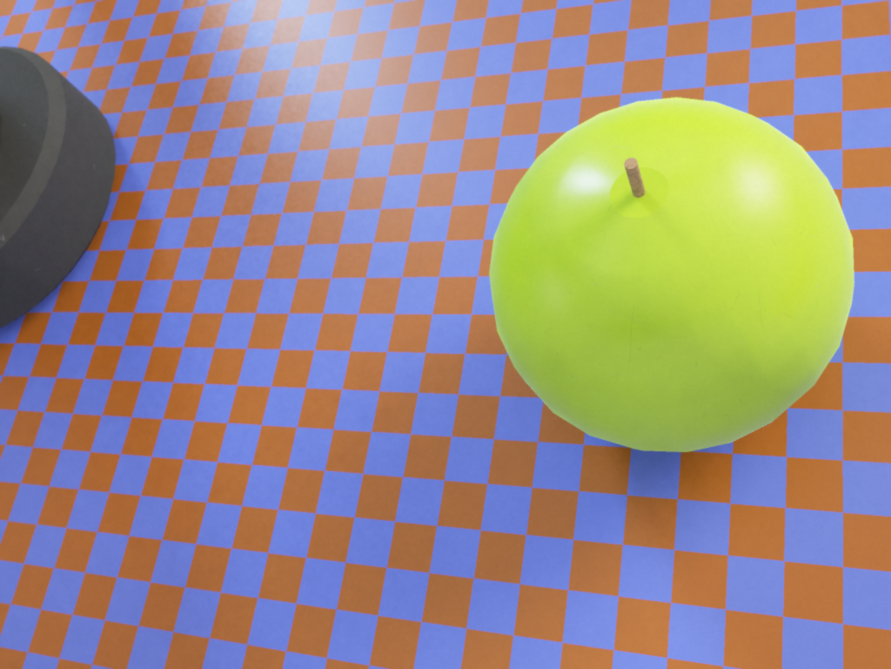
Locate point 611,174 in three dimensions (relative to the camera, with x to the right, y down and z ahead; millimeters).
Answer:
(33, -32, 179)

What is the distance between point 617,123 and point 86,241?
0.217 m

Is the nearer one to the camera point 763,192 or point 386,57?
point 763,192

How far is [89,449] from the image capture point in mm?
293

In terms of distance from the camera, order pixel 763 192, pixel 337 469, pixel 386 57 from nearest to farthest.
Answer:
1. pixel 763 192
2. pixel 337 469
3. pixel 386 57

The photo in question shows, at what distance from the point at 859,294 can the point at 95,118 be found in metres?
0.272

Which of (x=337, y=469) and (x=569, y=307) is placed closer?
(x=569, y=307)

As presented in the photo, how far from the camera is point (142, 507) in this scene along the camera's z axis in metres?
0.276

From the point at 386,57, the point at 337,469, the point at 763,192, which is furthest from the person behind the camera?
the point at 386,57

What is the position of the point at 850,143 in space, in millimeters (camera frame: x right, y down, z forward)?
(111, -52, 244)

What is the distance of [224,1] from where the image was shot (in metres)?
0.362

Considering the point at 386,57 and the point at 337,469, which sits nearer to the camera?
the point at 337,469

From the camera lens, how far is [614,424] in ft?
0.616

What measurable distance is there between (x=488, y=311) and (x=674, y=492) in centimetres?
7.5

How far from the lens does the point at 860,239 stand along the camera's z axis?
0.232 meters

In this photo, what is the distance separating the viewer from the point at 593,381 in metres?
0.181

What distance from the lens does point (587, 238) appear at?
0.176m

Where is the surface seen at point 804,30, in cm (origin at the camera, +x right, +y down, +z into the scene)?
(10.6, -9.0, 26.3)

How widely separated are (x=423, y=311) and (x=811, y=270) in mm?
125

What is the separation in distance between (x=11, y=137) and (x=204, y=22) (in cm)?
9.2

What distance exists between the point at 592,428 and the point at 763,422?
0.118 ft

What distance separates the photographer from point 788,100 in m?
0.256

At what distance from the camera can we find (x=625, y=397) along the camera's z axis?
0.589ft
